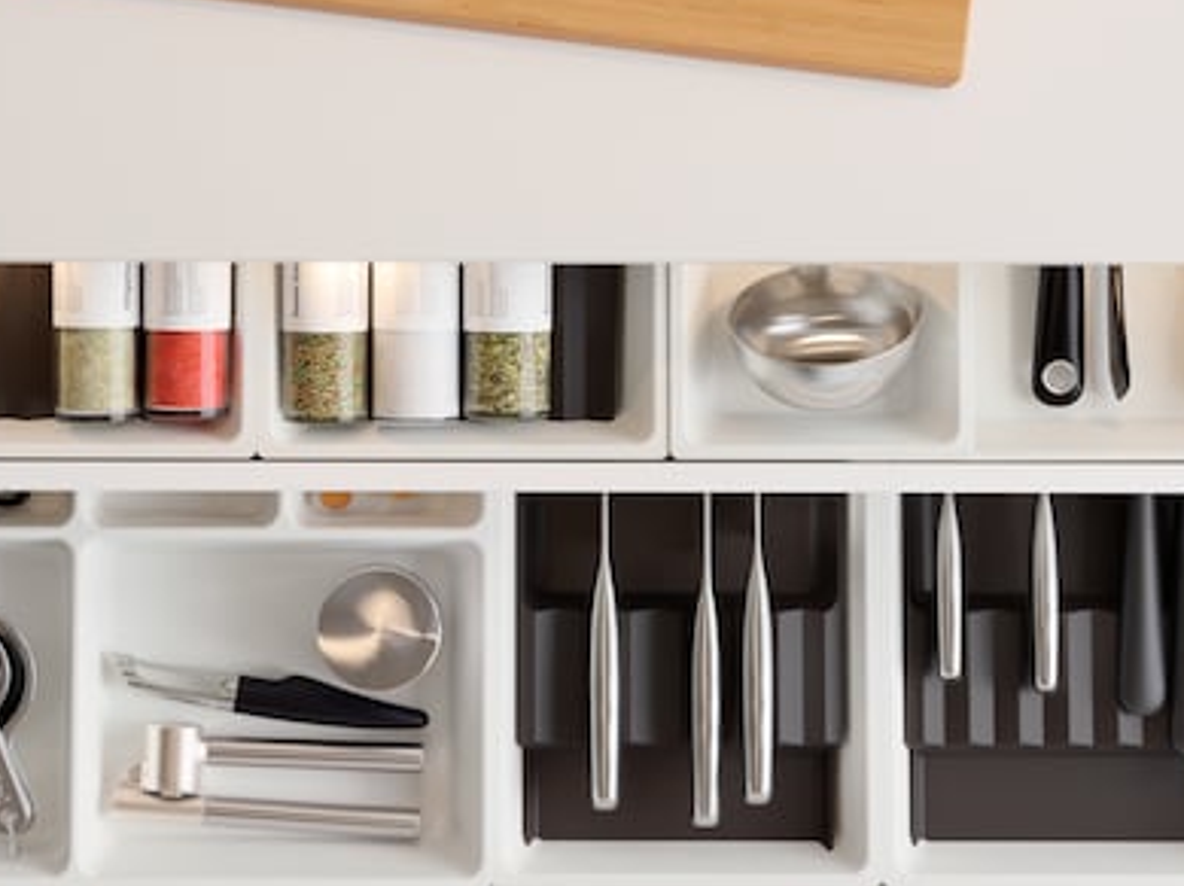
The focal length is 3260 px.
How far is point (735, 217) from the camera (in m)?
1.56
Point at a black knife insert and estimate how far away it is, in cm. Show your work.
Position in the image: (1082, 720)
Edge pixels: (1048, 838), (1091, 497)
Apparent size = √((1091 - 1048)² + (838 - 497)²) = 344 px
True size ≈ 18.9 cm
Depth = focal length × true size / apparent size = 3260 × 18.9 / 344 = 179.1 cm
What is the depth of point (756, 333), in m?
1.73
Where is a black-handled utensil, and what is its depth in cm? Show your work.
Position in the image: (269, 695)
Edge pixels: (117, 668), (424, 720)
Apparent size = √((424 - 117)² + (720 - 668)²) = 311 px
True size ≈ 17.2 cm
Depth = focal length × true size / apparent size = 3260 × 17.2 / 311 = 180.3 cm
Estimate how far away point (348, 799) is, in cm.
179.9
